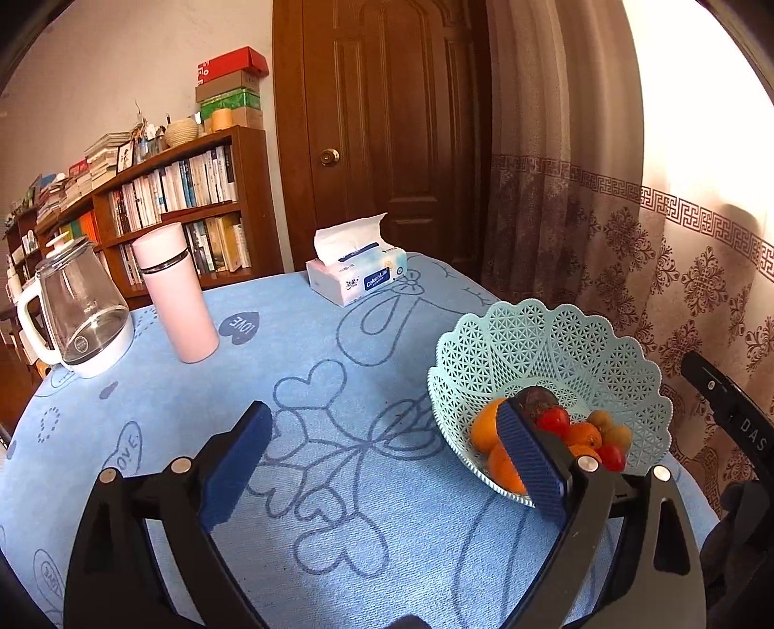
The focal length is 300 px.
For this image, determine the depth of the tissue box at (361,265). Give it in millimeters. About 400 millimeters
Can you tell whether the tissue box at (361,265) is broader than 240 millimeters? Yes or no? No
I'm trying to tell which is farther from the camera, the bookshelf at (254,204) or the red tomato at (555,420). The bookshelf
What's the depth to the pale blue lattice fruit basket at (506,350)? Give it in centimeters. About 27.7 centimeters
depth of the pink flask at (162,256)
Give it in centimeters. About 24.0 centimeters
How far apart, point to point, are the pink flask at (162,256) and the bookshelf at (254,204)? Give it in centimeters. About 77.4 centimeters
